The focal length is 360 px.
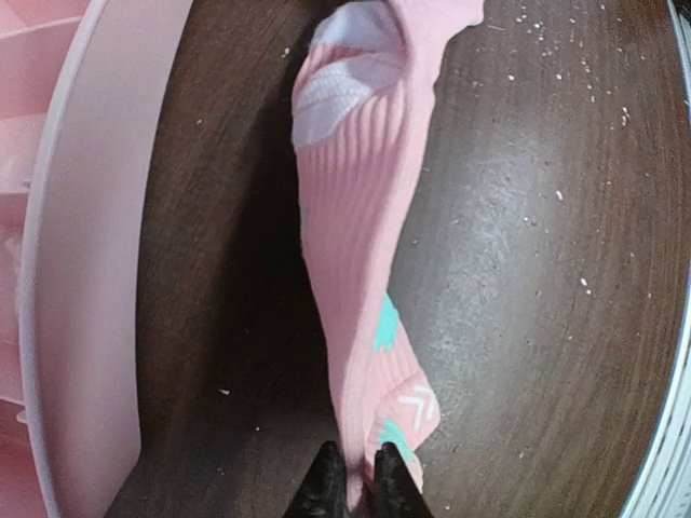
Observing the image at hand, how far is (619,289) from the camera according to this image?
183 mm

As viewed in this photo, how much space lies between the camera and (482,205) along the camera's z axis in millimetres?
167

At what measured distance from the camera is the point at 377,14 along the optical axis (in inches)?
5.60

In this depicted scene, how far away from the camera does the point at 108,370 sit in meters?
0.10

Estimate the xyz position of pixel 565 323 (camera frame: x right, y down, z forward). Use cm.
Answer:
(11.4, 2.9, 17.4)

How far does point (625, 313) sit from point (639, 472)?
0.434 feet

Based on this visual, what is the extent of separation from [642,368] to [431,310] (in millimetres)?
169

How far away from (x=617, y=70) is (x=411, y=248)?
22.6cm

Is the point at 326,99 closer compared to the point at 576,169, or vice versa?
the point at 326,99

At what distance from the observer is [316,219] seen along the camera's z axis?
119mm

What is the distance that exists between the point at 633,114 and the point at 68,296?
1.074ft

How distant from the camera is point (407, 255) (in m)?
0.16

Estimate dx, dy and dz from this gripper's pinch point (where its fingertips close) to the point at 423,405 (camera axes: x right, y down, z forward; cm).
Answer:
(3.0, 0.8, 6.0)

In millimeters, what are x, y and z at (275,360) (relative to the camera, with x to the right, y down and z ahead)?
(-33, 38, 147)

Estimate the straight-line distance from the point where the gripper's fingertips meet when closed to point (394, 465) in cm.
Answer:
1.9

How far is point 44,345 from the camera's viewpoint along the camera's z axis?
0.06 metres

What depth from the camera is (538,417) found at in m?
0.17

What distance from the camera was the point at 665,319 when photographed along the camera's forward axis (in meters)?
0.19

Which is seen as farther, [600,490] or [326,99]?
[600,490]

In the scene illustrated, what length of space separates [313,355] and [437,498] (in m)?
0.10

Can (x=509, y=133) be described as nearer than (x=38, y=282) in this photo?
No

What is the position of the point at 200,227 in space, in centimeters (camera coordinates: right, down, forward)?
(-6.6, -1.8, 14.4)

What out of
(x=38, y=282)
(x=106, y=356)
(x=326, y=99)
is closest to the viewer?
(x=38, y=282)

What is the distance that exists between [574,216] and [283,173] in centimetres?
15.8

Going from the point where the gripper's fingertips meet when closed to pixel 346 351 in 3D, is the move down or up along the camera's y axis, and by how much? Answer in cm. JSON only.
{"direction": "up", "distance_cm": 3.1}

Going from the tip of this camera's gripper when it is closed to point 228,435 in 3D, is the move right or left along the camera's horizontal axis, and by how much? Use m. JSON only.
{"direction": "left", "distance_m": 0.057}

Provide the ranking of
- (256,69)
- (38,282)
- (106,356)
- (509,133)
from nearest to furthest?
(38,282) < (106,356) < (256,69) < (509,133)
